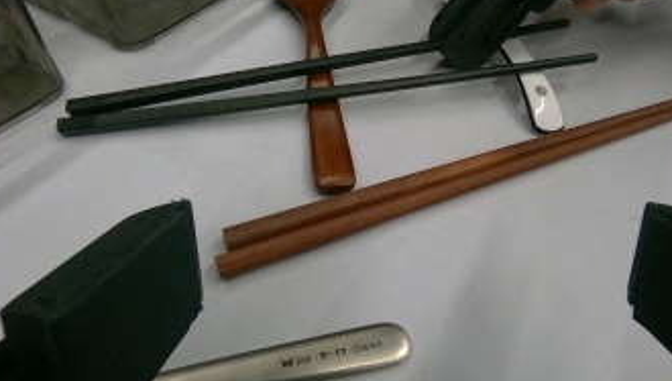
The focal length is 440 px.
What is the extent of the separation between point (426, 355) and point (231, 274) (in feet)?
0.217

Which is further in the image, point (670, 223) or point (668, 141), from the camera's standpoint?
point (668, 141)

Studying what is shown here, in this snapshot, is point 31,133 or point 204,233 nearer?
point 204,233

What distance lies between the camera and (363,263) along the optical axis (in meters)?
0.153

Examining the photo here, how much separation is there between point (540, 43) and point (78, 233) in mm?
242

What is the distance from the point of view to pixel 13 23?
16.7 centimetres

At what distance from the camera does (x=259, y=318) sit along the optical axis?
0.457 feet

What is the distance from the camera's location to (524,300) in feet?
0.480

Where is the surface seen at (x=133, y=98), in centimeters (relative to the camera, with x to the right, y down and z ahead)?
(-8.2, -3.7, 18.6)

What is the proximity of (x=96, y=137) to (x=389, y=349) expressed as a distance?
0.139 m

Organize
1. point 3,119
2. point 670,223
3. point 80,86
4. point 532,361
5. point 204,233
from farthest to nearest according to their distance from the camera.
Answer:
point 80,86
point 3,119
point 204,233
point 532,361
point 670,223

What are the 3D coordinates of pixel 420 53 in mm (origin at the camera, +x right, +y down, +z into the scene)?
(43, -68, 218)

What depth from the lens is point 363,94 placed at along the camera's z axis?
0.198 m

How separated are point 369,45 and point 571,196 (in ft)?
0.409

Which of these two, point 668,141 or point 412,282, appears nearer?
point 412,282

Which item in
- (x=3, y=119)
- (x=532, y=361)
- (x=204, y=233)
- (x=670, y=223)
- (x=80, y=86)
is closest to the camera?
(x=670, y=223)

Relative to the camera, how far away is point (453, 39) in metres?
0.210

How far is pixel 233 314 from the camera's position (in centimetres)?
13.9

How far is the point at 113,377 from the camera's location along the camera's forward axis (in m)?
0.066

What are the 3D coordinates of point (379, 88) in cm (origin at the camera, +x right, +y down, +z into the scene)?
(2.0, -4.6, 19.7)

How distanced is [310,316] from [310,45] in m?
0.130

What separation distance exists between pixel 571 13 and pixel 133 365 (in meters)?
0.299

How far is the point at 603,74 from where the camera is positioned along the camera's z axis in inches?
9.00
